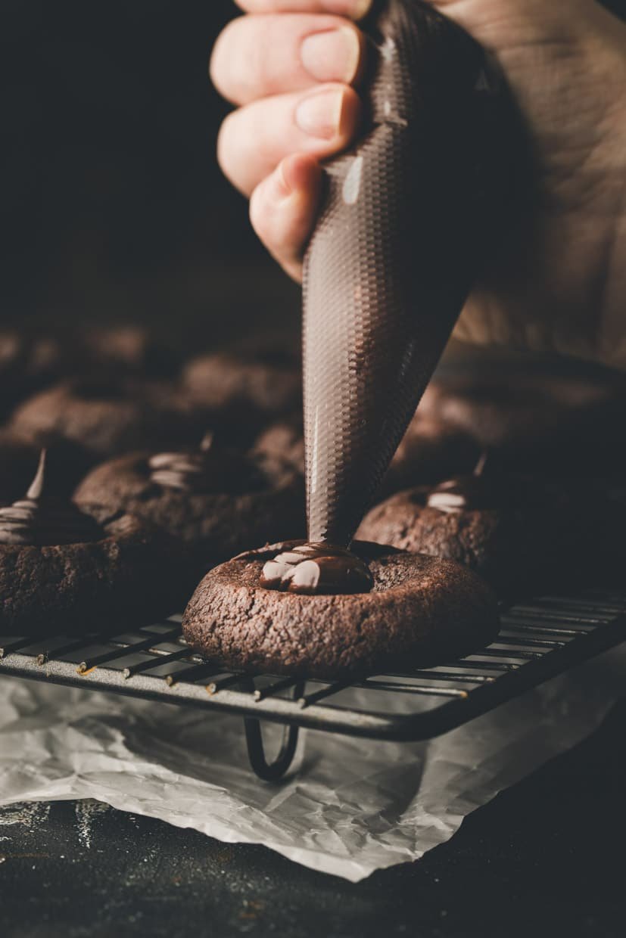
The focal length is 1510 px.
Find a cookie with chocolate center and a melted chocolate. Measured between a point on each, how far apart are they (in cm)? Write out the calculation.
Cookie with chocolate center: pixel (341, 621), depth ≈ 25.2 cm
Melted chocolate: pixel (317, 571), depth ≈ 25.7 cm
Difference in the image plane ≈ 0.9 cm
Depth difference = 25.7 - 25.2 = 0.5 cm
Total distance = sqrt(difference in the image plane^2 + depth difference^2) = sqrt(0.9^2 + 0.5^2) = 1.0 cm
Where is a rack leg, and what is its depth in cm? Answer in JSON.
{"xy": [259, 746], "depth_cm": 28.0}
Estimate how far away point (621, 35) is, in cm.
32.8
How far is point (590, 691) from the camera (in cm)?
32.1
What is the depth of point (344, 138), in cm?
29.1
